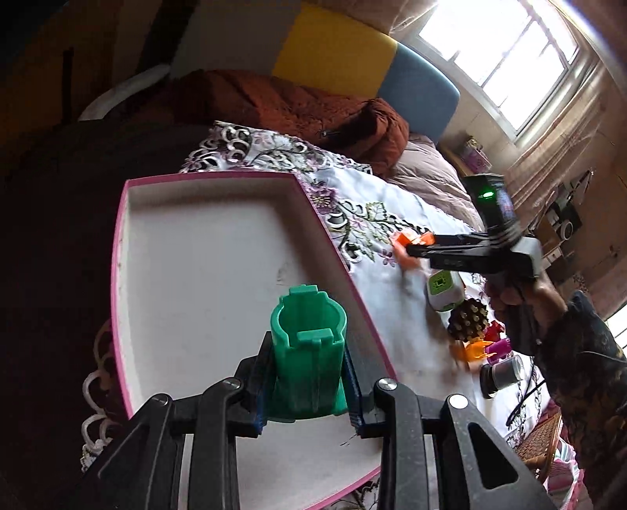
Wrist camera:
Of the pink-rimmed tray located at (x=196, y=255) and the spot at pixel (x=156, y=333), the one farther from the camera is the pink-rimmed tray located at (x=196, y=255).
The camera is separated from the green plastic cylinder located at (x=310, y=377) by 8.5 centimeters.
The dark studded ball located at (x=468, y=320) appears at a camera distance of 26.6 centimeters.
The estimated depth of the brown jacket located at (x=314, y=106) from the camera is 56.0 centimeters.
Looking at the dark jar located at (x=502, y=375) and the spot at pixel (x=412, y=238), what sits nearer the lens is the dark jar located at (x=502, y=375).
